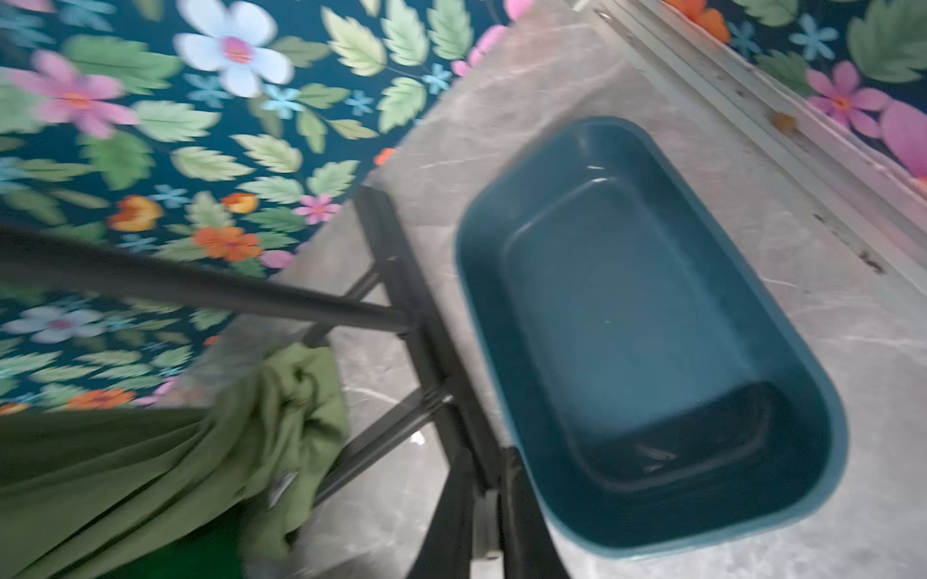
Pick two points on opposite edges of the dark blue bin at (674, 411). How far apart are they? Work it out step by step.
Physical size: about 16.2 cm
Opposite edges: (514, 435), (755, 275)
Size in the image = sqrt((755 - 514)^2 + (435 - 275)^2) = 289 px
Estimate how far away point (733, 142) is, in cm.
24.4
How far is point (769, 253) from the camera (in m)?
0.22
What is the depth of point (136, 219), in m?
0.41
